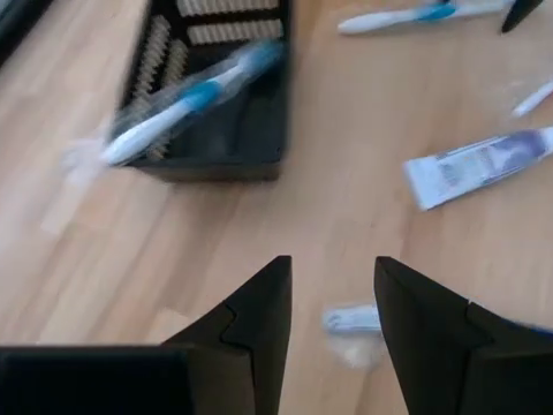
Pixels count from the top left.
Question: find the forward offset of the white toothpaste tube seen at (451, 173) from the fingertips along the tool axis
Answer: about 13.4 centimeters

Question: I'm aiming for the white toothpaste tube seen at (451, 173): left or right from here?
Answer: right

